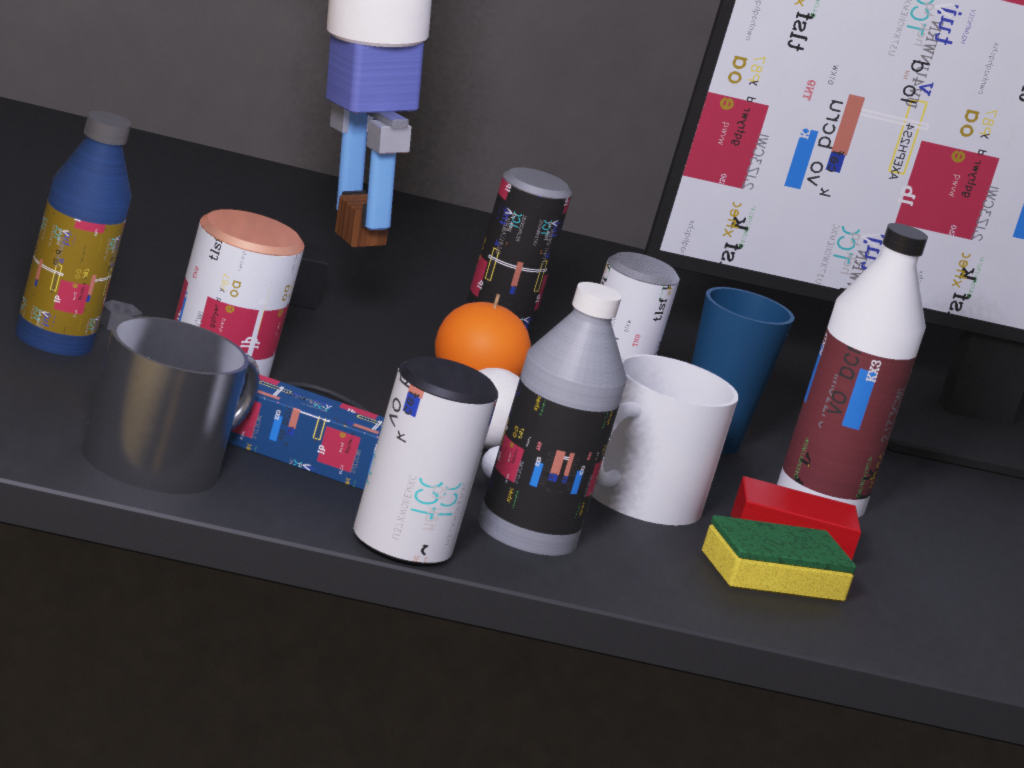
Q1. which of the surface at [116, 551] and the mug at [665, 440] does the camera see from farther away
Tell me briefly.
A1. Farther: the surface at [116, 551]

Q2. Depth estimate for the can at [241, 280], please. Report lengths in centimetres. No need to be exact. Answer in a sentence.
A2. The can at [241, 280] sits about 278 cm away.

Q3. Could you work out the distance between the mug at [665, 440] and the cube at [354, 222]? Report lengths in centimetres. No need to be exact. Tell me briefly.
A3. 29 cm or so.

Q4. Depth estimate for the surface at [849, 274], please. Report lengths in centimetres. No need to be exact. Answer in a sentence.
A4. The surface at [849, 274] sits about 311 cm away.

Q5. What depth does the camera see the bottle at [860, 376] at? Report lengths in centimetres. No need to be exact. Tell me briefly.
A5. Roughly 288 cm from the viewpoint.

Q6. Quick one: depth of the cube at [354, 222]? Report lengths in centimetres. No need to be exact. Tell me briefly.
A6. Estimated at 290 cm.

